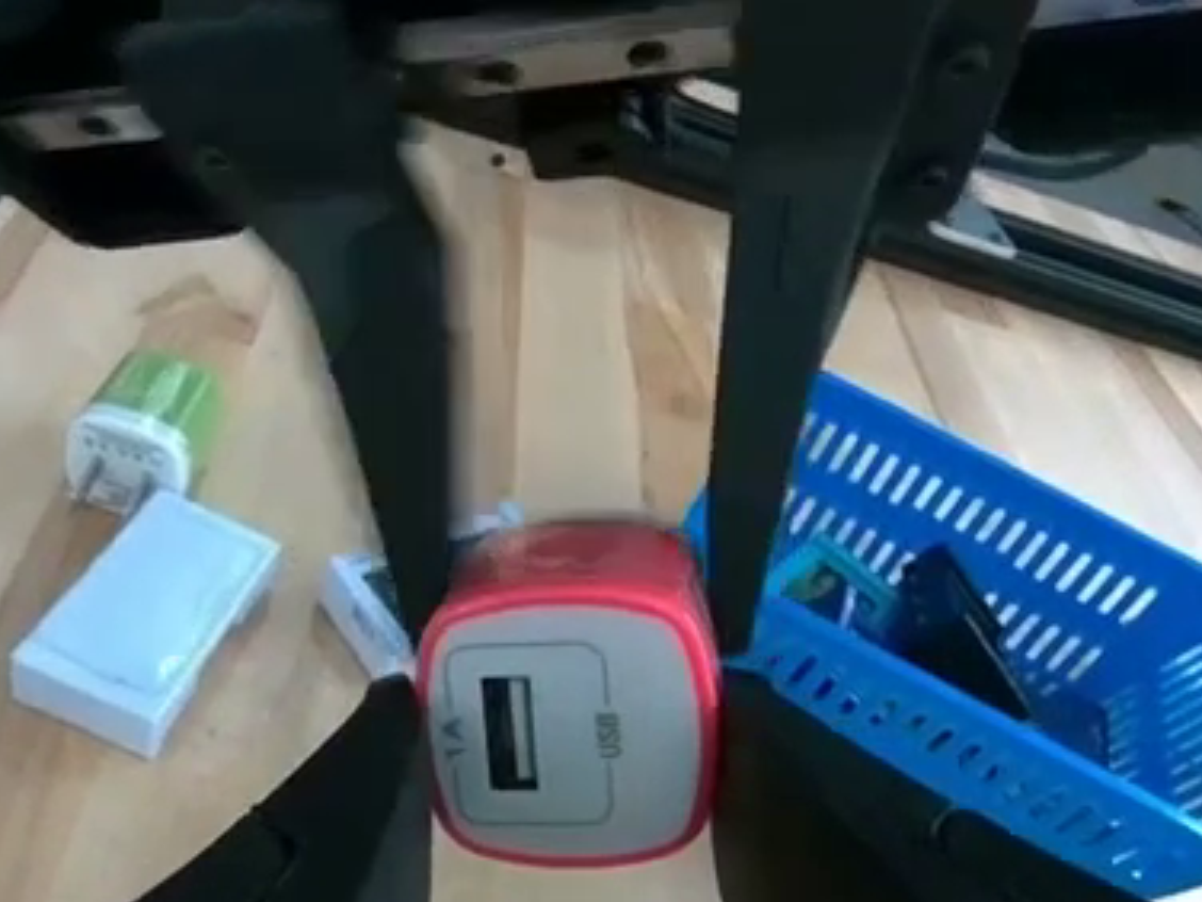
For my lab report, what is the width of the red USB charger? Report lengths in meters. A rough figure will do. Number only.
0.03
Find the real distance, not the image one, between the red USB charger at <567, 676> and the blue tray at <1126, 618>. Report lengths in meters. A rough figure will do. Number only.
0.27
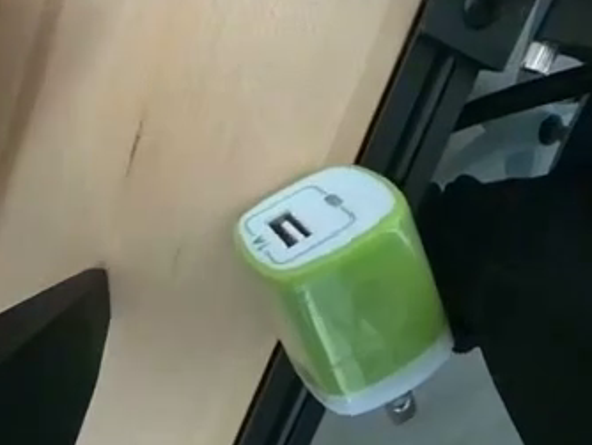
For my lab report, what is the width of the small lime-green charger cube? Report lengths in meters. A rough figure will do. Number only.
0.03
